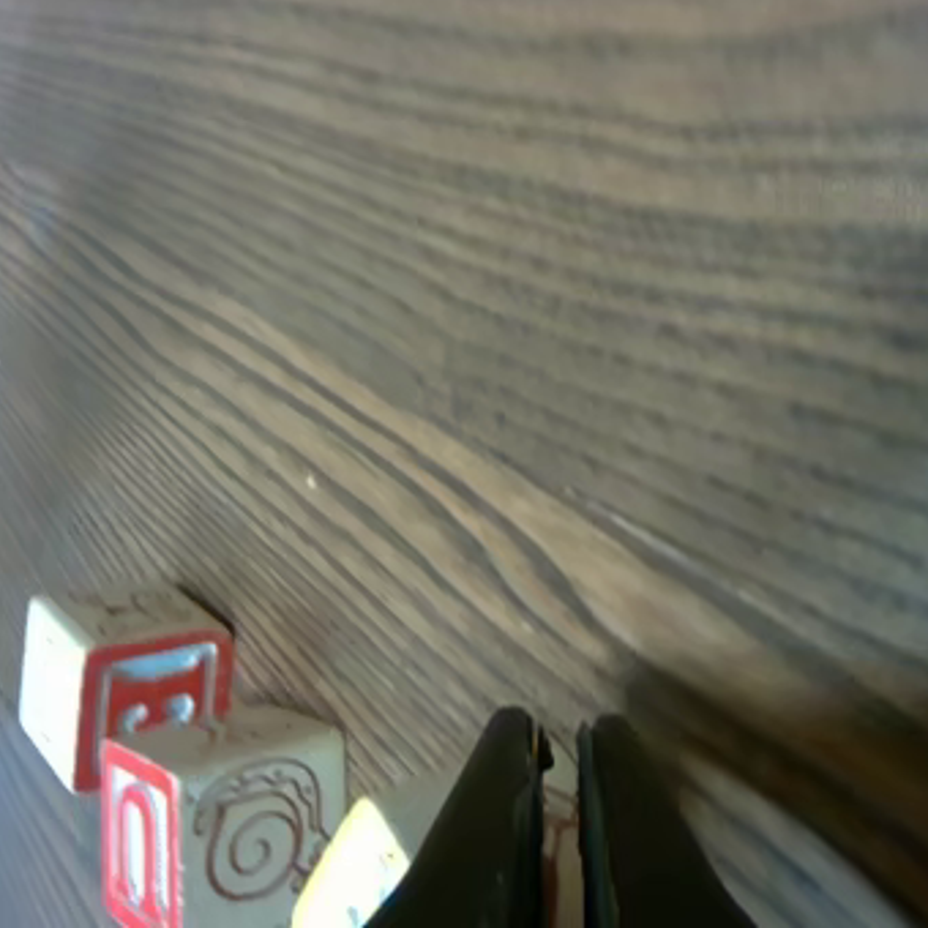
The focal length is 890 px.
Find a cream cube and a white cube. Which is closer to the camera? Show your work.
Cream cube: pixel (225, 787), depth ~ 13.8 cm
White cube: pixel (129, 653), depth ~ 16.7 cm
Compare the depths: 13.8 < 16.7
Closer: cream cube
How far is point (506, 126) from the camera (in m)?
0.13
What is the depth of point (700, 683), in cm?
10.6
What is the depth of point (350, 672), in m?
0.15
